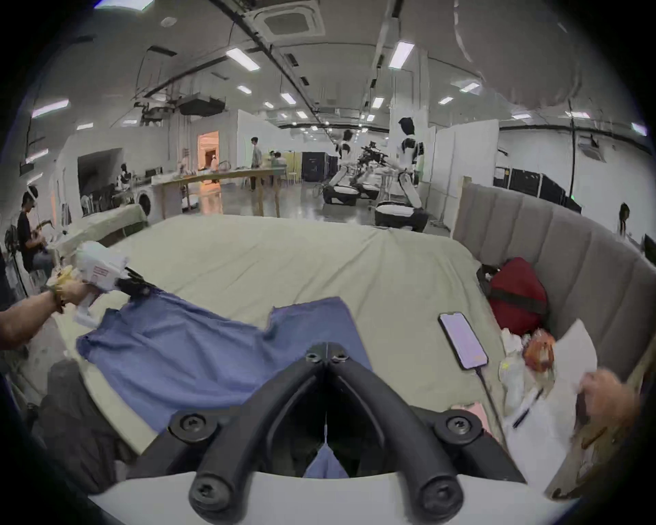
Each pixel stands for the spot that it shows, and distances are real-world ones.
<question>Please estimate how far pixel 369,198 lies from pixel 247,224.</question>
<answer>4.2 meters</answer>
<question>Nearer to camera: pixel 476,222, or pixel 401,204?</question>
<answer>Pixel 476,222</answer>
<question>What's the z-distance of pixel 351,193 from the camera?</question>
<answer>3.6 meters</answer>
<question>For pixel 448,236 and pixel 276,355, which is farther from the camera?</question>
<answer>Pixel 448,236</answer>
<question>I want the one farther from the camera, pixel 369,198 or pixel 247,224.</question>
<answer>Pixel 369,198</answer>
<question>Can you measure pixel 276,355 to pixel 351,193?</question>
<answer>3.7 meters</answer>
